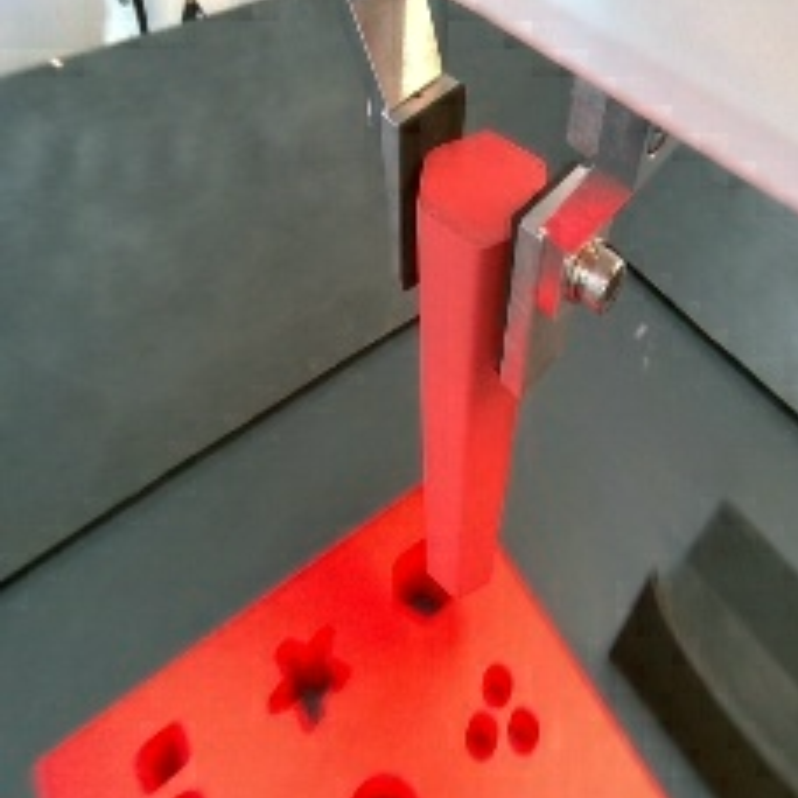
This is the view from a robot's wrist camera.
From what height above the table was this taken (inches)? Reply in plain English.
The camera is at 12.5in.

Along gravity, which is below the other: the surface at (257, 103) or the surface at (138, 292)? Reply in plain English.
The surface at (138, 292) is lower.

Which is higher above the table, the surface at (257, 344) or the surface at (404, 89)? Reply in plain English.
The surface at (404, 89) is higher.

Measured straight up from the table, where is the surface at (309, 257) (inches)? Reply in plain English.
It's 2.3in up.

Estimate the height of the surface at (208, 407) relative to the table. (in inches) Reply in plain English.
Its height is 0.8in.

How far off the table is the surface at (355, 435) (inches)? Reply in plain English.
Its height is 0.0in.

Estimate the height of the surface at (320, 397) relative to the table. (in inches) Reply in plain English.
Its height is 0.0in.

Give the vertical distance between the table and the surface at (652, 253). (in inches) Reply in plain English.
Its height is 0.7in.

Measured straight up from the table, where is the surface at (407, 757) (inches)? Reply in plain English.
Its height is 1.9in.

